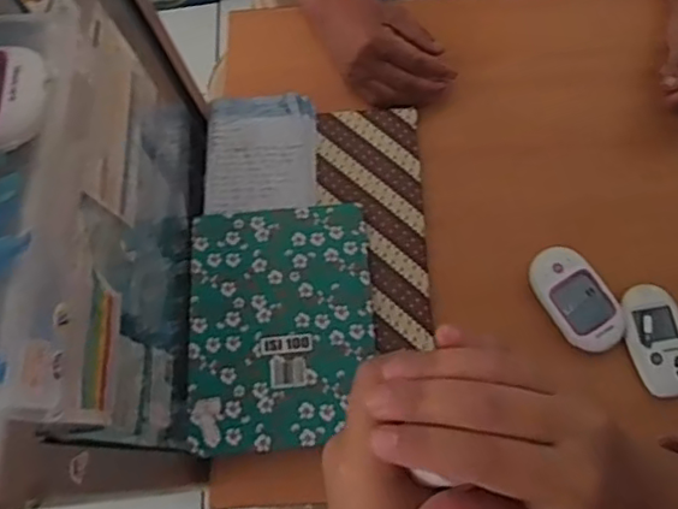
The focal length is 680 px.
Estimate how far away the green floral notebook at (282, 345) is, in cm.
59.2
